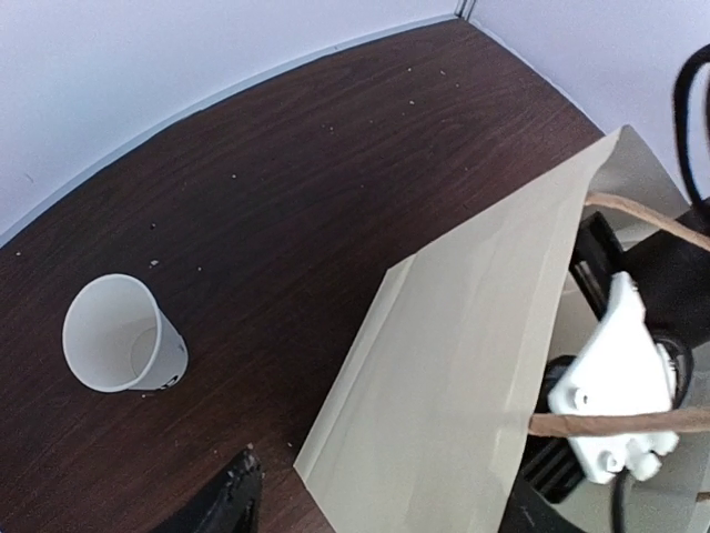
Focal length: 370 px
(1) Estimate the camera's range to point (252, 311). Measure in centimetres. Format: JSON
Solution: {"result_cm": 36.1}
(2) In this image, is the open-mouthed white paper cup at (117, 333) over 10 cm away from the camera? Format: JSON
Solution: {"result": true}
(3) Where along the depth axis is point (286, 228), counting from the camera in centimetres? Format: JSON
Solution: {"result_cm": 40.1}
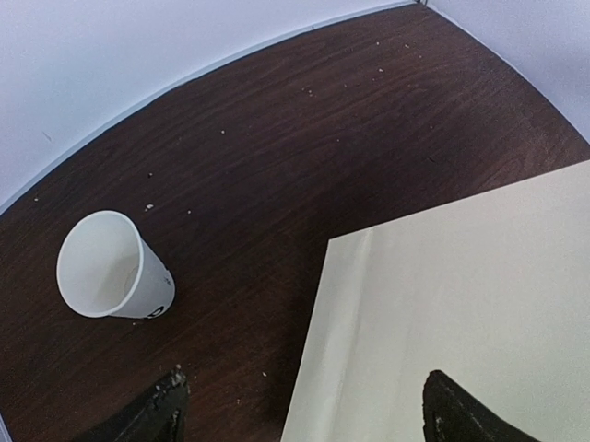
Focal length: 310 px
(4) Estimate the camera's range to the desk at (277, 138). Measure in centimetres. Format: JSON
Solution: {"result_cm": 39.3}
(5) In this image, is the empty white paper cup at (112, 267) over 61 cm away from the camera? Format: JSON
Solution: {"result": false}
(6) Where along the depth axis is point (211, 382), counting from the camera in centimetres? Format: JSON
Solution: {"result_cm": 27.8}
